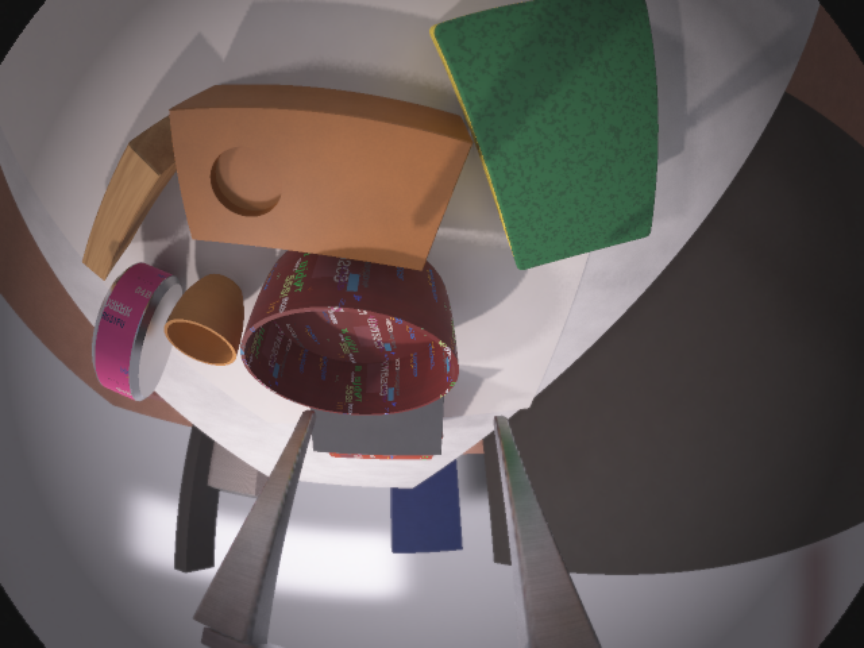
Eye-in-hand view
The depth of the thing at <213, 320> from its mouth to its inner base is 4 centimetres.
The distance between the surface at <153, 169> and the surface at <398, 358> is 20 centimetres.
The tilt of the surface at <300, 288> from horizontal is 89 degrees.
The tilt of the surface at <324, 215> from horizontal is 0 degrees.
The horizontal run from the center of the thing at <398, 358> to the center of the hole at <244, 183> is 11 centimetres.
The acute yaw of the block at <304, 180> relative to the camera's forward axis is 71 degrees.
